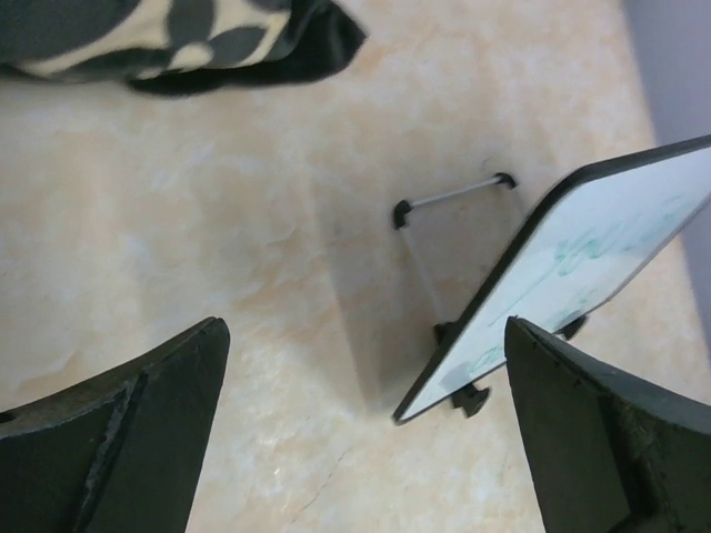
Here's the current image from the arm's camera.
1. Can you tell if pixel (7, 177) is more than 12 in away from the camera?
No
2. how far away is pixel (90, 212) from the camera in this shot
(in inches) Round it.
10 in
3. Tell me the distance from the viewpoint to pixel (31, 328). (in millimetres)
233 mm
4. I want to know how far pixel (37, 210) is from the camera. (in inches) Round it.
10 in
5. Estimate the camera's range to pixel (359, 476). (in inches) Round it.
13 in
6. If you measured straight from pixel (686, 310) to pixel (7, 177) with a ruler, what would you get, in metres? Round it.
0.78 m
